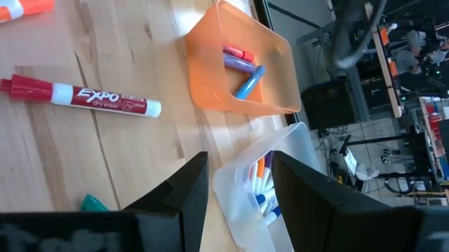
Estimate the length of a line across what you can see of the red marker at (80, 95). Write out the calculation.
Real size ≈ 1.6 cm
Edge pixels: (79, 107), (82, 87)
Apparent size = √((82 − 79)² + (107 − 87)²) = 20 px
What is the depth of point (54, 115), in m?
0.182
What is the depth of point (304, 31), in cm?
305.5
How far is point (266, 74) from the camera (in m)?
0.426
